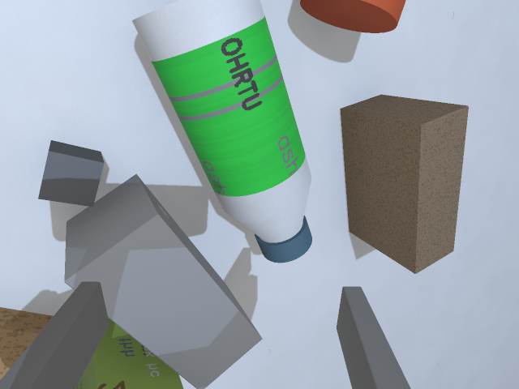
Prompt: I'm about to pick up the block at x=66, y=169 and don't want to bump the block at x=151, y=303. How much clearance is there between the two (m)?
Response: 0.005

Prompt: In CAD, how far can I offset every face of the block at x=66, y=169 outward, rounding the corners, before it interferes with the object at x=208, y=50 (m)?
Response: 0.036

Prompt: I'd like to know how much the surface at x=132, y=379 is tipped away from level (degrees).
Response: 90

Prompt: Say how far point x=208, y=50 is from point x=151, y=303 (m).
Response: 0.099

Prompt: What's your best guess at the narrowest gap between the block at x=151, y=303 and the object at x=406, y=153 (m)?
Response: 0.099

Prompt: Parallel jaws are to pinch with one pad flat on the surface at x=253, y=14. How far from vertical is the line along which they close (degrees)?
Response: 31

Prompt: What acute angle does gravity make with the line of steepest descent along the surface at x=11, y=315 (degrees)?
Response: 0

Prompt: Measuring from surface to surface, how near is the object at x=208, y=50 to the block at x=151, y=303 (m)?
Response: 0.023

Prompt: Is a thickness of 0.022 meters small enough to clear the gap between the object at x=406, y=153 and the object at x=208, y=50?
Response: yep

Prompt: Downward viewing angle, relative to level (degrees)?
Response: 55

